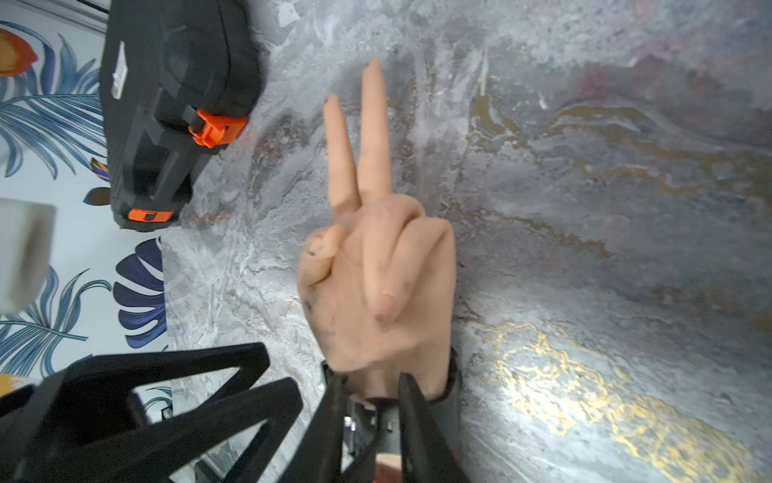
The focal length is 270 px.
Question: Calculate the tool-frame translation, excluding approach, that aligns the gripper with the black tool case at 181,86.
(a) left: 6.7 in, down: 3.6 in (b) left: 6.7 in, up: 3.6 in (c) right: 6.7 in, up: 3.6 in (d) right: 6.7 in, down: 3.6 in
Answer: b

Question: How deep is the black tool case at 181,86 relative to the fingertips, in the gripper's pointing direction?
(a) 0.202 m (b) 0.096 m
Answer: a

